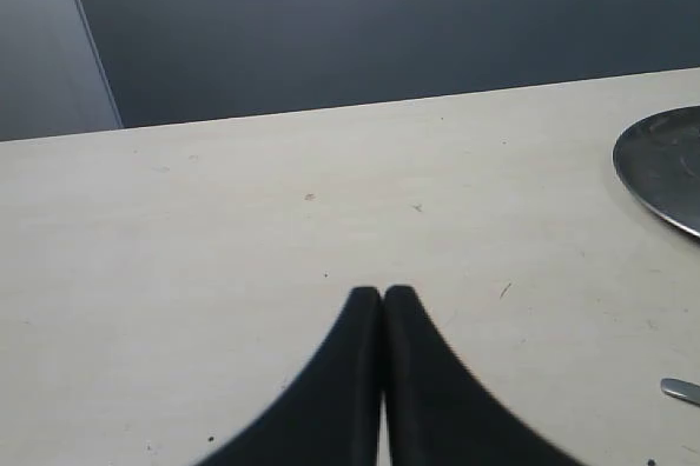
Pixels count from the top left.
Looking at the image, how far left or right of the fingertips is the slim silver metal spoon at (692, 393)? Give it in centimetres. Right by 16.8 centimetres
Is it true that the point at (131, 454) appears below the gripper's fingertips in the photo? Yes
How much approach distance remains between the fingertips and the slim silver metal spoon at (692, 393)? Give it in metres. 0.153 metres
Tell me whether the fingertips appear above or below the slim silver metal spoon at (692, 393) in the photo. Above
